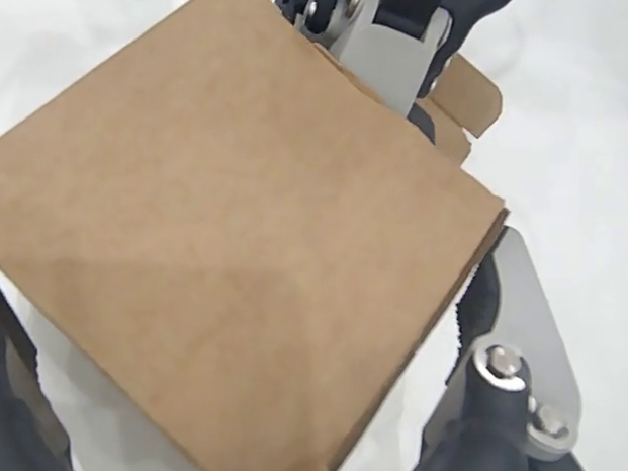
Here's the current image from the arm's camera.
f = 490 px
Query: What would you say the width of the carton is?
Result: approx. 0.082 m
